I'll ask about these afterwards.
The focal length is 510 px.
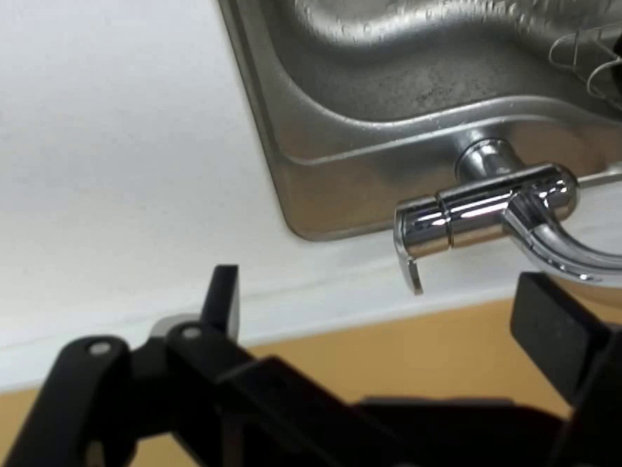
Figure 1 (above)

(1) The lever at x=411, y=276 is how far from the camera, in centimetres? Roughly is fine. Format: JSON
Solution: {"result_cm": 43}
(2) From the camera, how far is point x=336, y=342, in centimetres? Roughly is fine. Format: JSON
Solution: {"result_cm": 49}
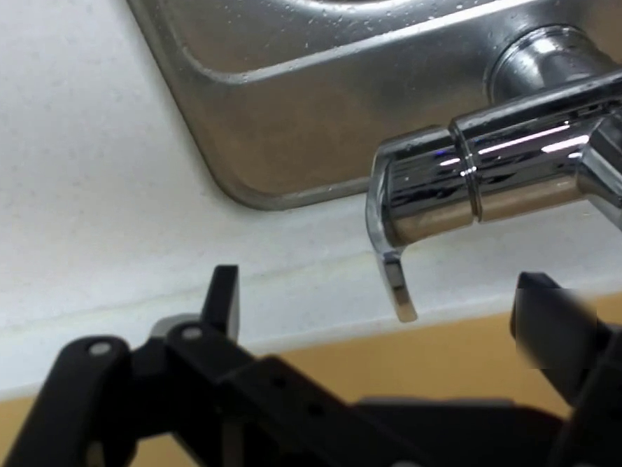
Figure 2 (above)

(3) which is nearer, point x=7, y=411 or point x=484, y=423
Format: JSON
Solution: {"result": "point x=484, y=423"}
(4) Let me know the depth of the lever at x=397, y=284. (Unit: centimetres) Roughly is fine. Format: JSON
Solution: {"result_cm": 24}
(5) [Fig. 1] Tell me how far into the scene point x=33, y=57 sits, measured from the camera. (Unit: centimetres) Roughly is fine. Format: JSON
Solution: {"result_cm": 36}
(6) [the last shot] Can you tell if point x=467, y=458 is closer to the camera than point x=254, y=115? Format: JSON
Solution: {"result": true}
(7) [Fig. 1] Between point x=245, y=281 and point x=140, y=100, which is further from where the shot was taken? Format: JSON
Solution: {"result": "point x=245, y=281"}
